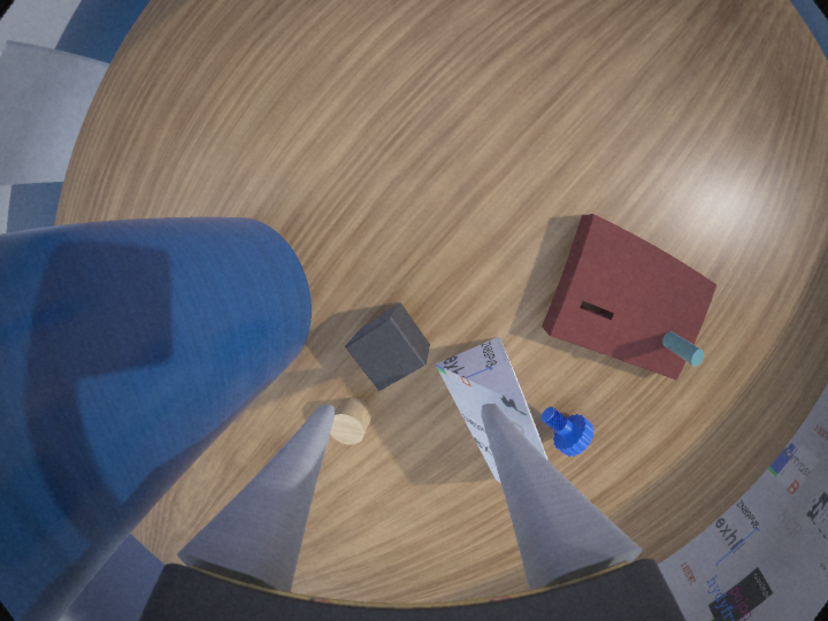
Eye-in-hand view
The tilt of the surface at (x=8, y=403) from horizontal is 89°.
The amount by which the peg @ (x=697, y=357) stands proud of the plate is 3.2 cm.
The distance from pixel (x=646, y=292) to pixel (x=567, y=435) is 10.5 cm.
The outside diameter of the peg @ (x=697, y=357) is 1.1 cm.
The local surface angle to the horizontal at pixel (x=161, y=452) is 89°.
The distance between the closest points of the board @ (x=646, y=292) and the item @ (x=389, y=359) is 7.1 cm.
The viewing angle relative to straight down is 17°.
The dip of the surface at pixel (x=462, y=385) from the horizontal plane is 61°.
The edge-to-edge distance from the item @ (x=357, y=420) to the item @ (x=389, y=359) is 3.4 cm.
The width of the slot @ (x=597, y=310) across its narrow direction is 0.5 cm.
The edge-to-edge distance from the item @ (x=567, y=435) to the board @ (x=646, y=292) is 4.5 cm.
